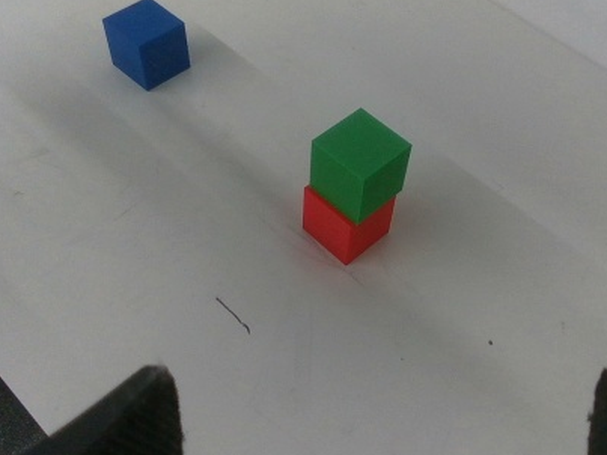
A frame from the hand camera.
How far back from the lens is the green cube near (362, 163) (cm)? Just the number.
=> 45.0
